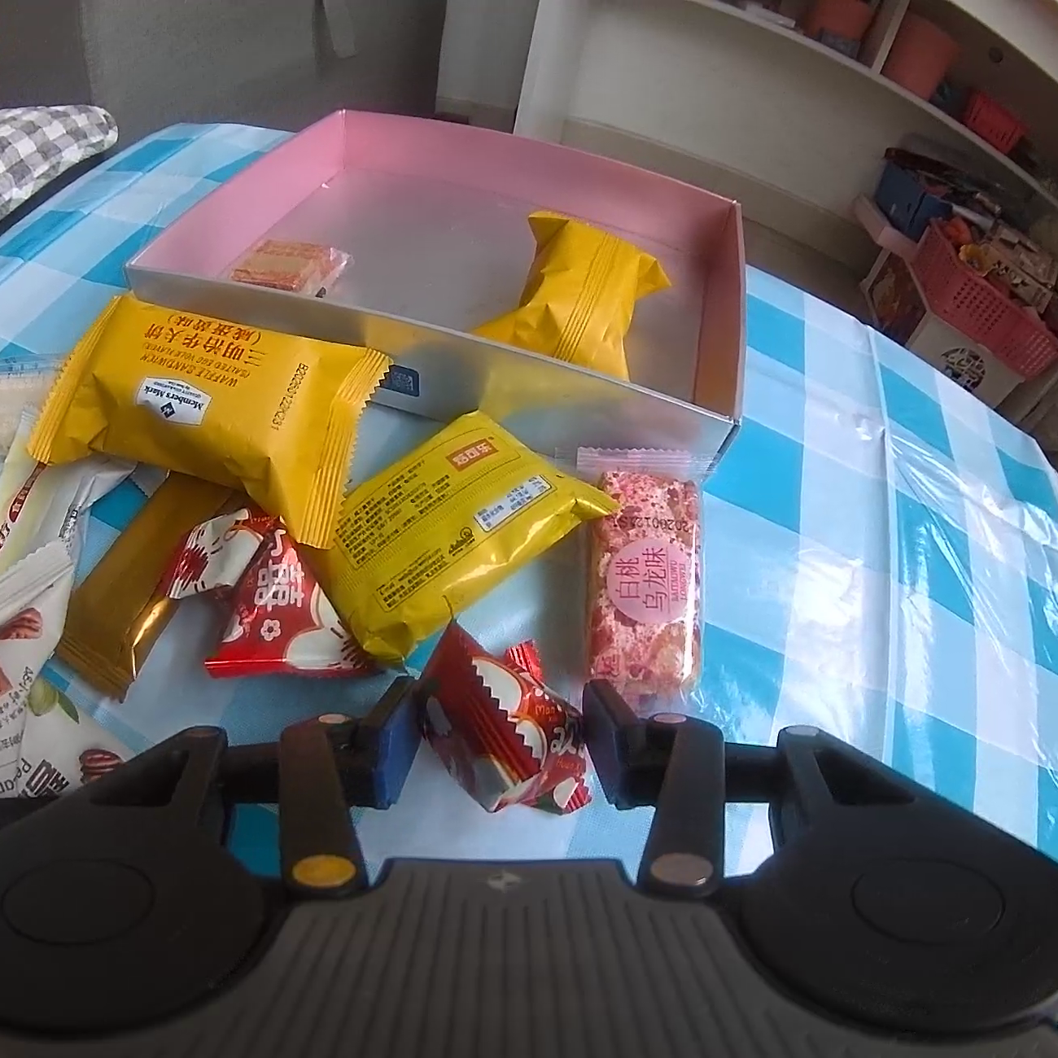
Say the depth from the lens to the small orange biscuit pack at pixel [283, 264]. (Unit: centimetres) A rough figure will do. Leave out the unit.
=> 23
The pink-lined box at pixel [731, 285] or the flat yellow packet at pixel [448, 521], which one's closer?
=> flat yellow packet
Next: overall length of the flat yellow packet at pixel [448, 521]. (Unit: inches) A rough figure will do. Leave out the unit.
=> 3
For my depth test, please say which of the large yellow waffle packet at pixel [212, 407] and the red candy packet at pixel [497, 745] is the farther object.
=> large yellow waffle packet
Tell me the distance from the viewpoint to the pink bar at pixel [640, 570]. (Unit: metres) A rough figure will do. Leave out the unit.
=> 0.17
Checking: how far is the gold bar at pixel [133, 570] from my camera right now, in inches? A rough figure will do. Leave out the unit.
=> 7
